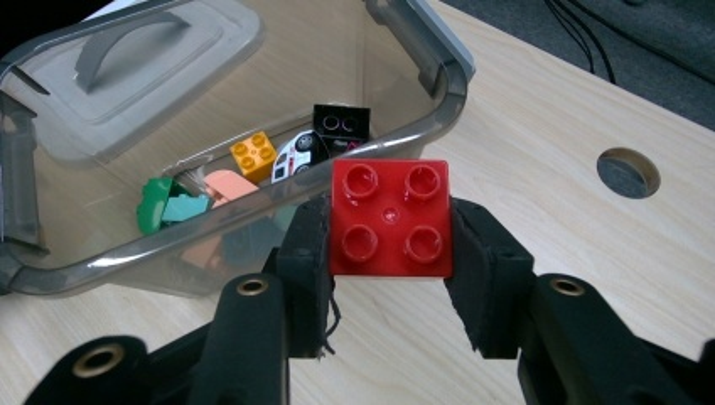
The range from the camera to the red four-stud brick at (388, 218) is 0.099m.
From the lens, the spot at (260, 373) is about 0.051m away.
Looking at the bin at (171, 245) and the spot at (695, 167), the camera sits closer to the bin at (171, 245).
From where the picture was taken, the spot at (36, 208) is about 0.186m away.
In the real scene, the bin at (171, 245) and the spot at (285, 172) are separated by 0.125m, point to point.
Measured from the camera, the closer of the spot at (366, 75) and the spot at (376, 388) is the spot at (376, 388).
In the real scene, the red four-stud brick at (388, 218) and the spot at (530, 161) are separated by 0.259m, point to point.
